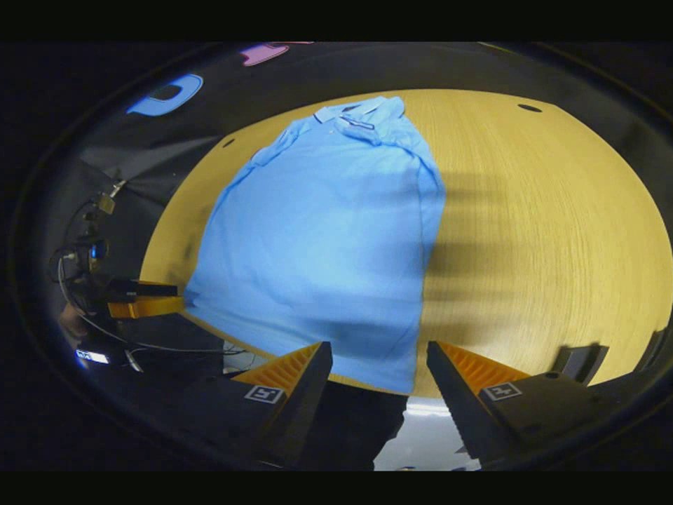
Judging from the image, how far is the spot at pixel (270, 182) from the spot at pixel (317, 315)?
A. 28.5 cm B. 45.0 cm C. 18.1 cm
A.

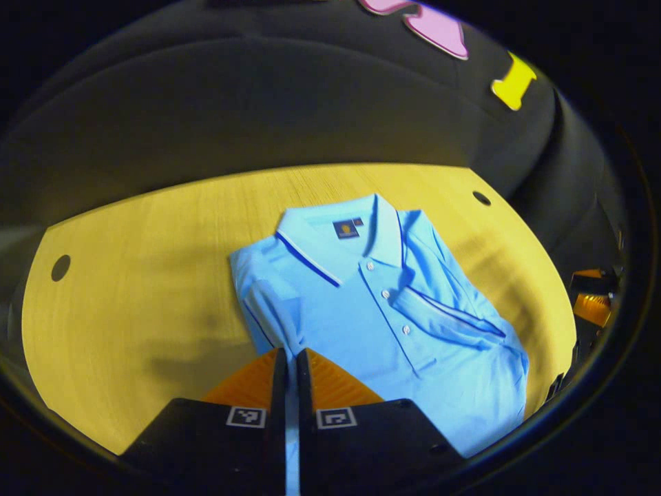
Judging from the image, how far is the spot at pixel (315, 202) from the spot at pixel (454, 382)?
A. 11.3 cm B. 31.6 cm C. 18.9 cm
B.

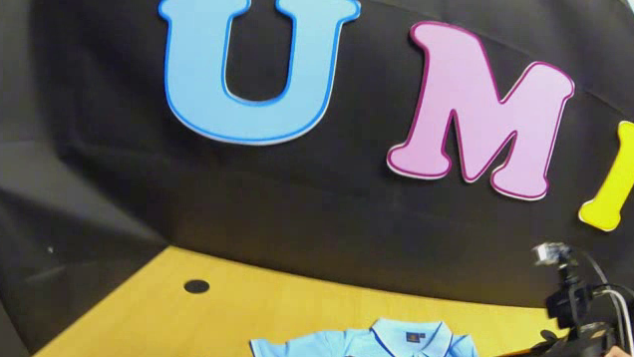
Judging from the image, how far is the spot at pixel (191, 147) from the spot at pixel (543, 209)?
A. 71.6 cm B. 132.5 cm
A.

